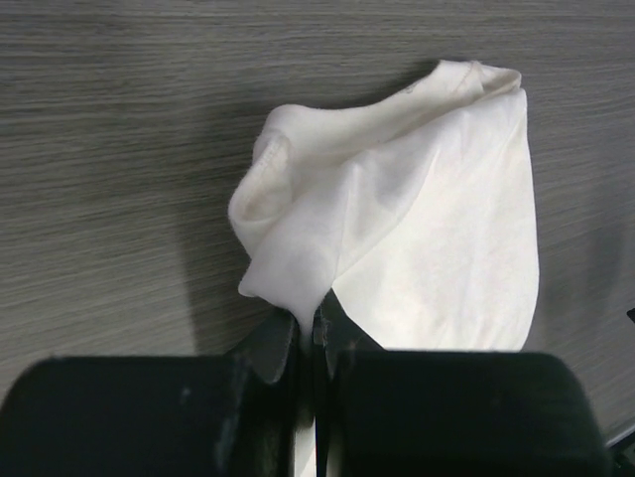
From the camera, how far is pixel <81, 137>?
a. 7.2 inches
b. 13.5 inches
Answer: a
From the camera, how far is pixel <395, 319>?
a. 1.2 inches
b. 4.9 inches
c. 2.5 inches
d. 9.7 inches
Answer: d
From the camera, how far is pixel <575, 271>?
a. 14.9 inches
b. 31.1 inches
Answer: a
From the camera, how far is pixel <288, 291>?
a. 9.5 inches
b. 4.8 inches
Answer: b
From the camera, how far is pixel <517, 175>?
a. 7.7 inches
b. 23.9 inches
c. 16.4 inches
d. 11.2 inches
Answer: d
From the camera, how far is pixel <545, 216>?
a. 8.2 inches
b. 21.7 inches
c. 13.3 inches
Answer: c
